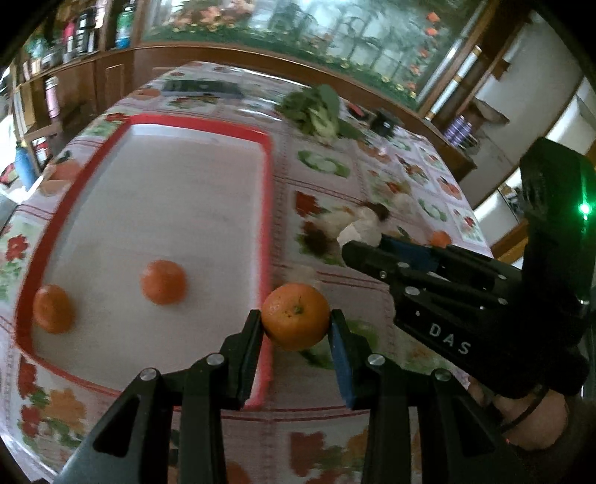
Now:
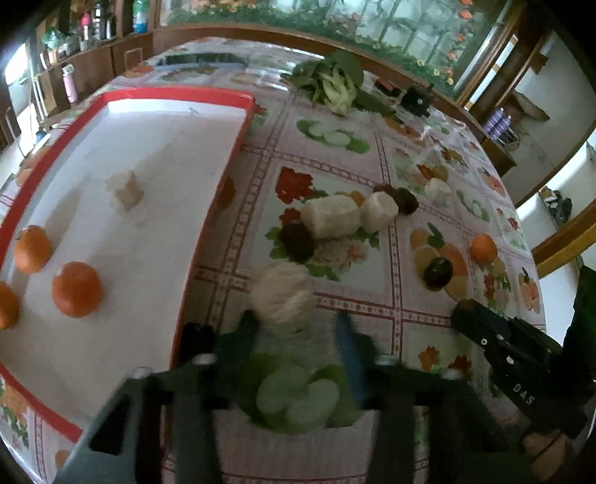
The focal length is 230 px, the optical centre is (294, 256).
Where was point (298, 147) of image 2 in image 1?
[301, 175]
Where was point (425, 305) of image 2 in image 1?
hidden
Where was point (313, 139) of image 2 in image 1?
[310, 167]
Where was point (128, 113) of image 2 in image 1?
[152, 136]
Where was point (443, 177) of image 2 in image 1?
[406, 190]
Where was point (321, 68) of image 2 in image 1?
[309, 103]
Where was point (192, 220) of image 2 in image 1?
[242, 230]
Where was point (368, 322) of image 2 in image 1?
[367, 293]
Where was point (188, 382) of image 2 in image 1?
on the gripper
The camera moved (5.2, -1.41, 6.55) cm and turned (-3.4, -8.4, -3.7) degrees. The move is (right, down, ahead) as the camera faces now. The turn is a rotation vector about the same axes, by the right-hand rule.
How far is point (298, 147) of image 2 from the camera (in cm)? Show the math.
In image 1: (301, 175)
Lens distortion: too large to triangulate
Depth by eye ~ 19.9 cm
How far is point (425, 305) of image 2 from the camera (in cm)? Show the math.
In image 1: hidden, so can't triangulate
Depth by eye ~ 16.0 cm
